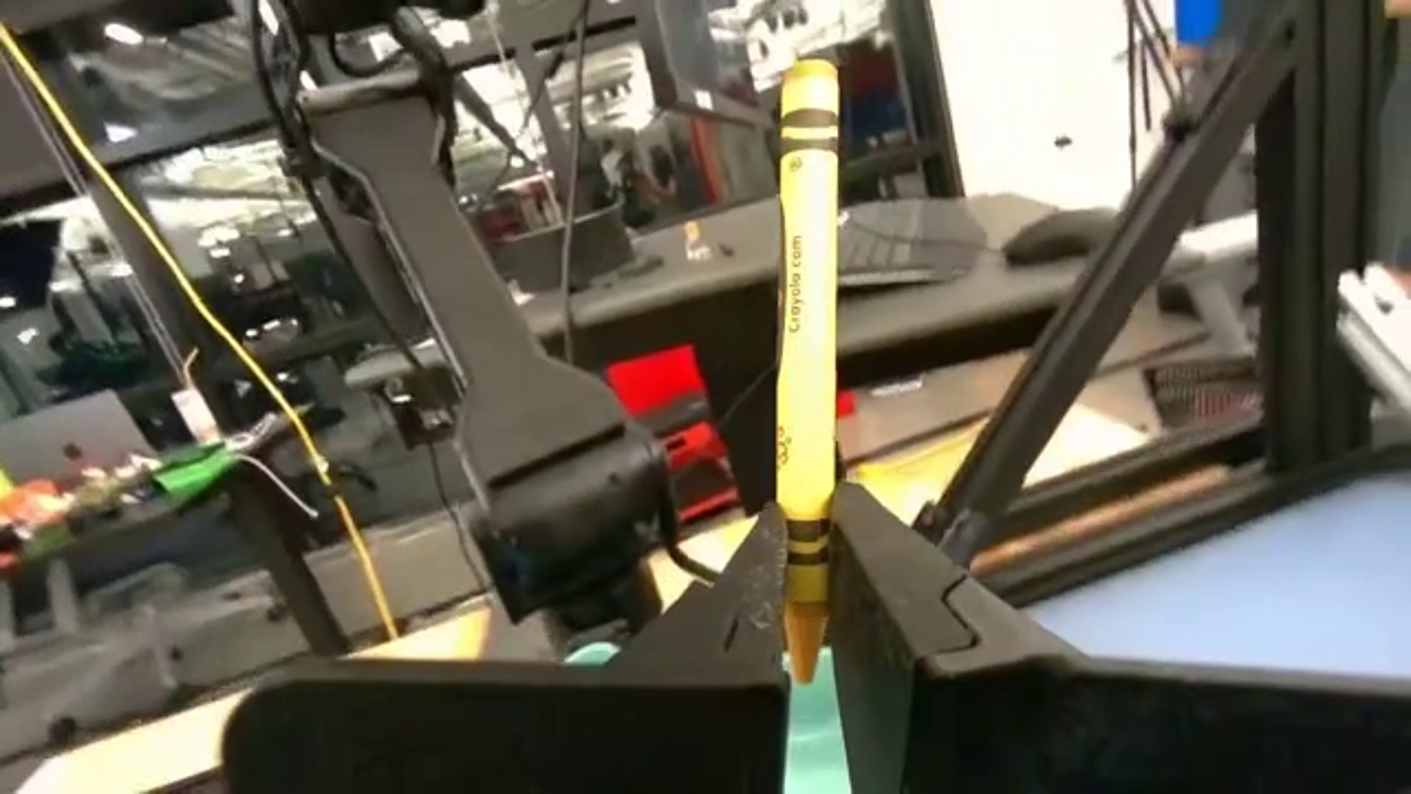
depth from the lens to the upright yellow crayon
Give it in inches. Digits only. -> 3.8
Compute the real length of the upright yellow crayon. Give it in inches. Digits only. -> 3.2
